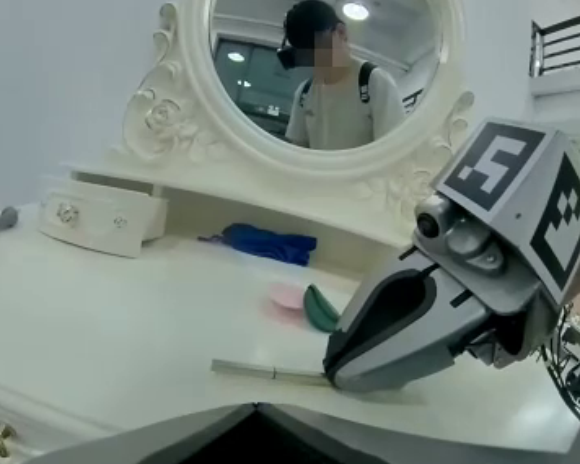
Operator: Compared with the surface at [264, 166], is the surface at [421, 269] farther from the camera? Yes or no?
Robot: no
Operator: Hey, which is nearer the camera, the surface at [201, 106] or the surface at [442, 240]?
Robot: Closer: the surface at [442, 240]
Operator: Of the two, the surface at [56, 222] and the surface at [184, 147], which one is farther back?
Robot: The surface at [184, 147] is more distant.
